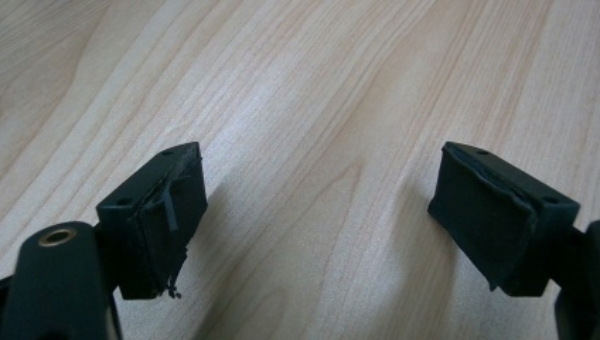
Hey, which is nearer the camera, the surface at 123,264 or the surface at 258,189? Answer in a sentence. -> Checking the surface at 123,264 against the surface at 258,189, the one with less depth is the surface at 123,264.
